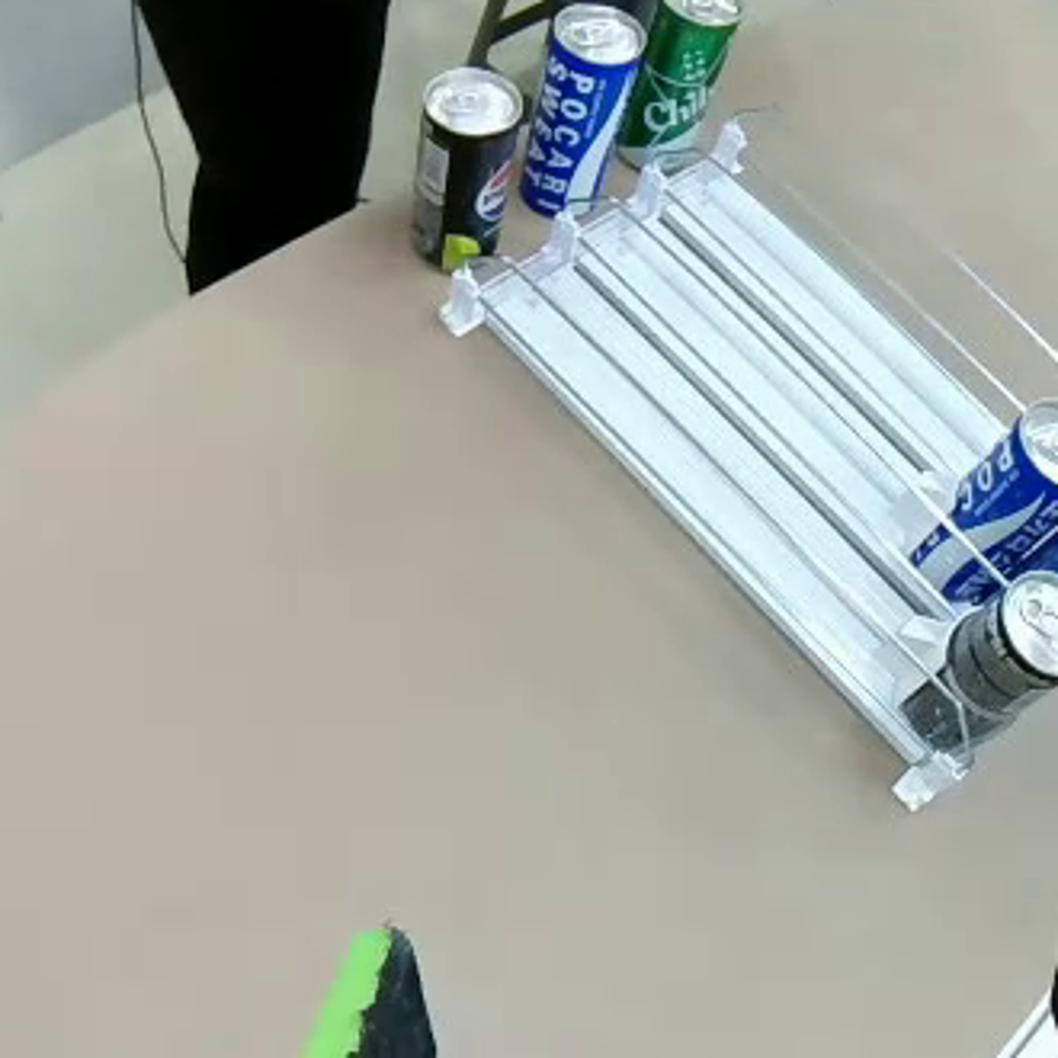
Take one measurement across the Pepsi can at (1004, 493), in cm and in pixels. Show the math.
Actual size ~ 4.7 cm
Edge pixels: (979, 469), (1046, 533)
Size in pixels = sqrt((1046 - 979)**2 + (533 - 469)**2) = 93 px
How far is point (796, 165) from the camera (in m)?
0.768
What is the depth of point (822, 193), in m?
0.761
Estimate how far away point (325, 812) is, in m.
0.519
